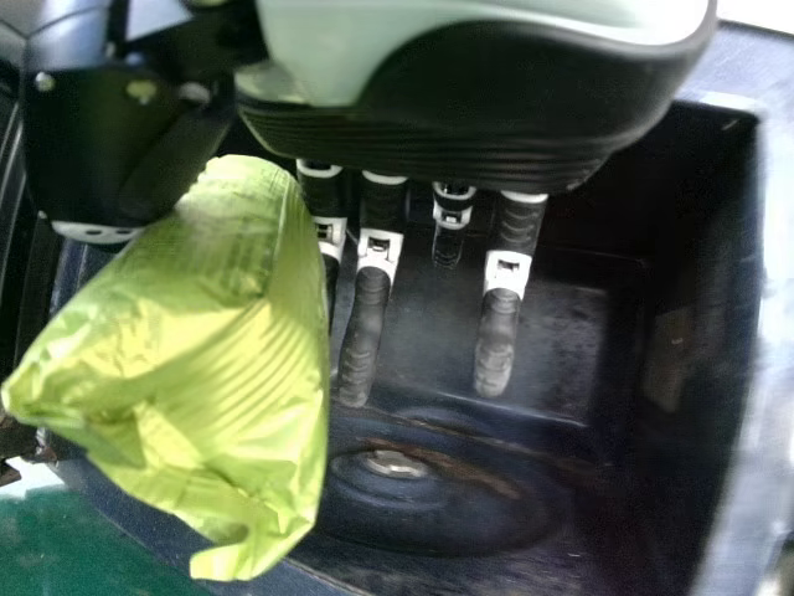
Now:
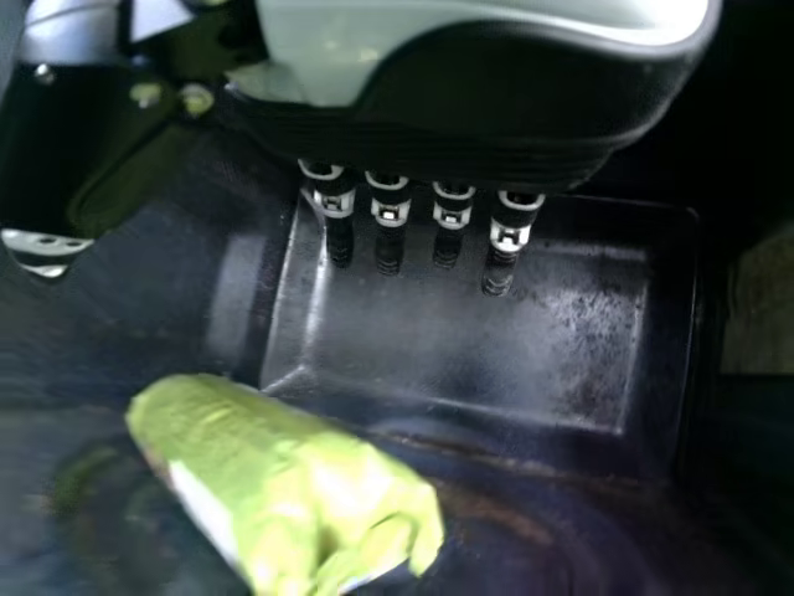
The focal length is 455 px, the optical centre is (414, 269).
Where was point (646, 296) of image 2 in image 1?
[605, 323]
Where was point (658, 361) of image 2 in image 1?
[610, 374]
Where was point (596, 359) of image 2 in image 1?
[565, 369]
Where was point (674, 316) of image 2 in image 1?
[624, 341]
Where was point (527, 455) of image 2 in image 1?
[511, 438]
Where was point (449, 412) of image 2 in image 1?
[455, 404]
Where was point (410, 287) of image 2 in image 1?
[427, 308]
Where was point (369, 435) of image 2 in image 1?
[393, 419]
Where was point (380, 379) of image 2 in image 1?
[403, 377]
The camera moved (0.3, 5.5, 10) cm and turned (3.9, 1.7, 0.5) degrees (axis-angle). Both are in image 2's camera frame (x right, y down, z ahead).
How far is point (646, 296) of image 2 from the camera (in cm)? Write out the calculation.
In image 1: (605, 323)
Lens distortion: too large to triangulate
Depth by eye: about 28.1 cm
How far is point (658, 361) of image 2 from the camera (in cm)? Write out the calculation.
In image 1: (610, 374)
Lens distortion: too large to triangulate
Depth by eye: about 26.5 cm
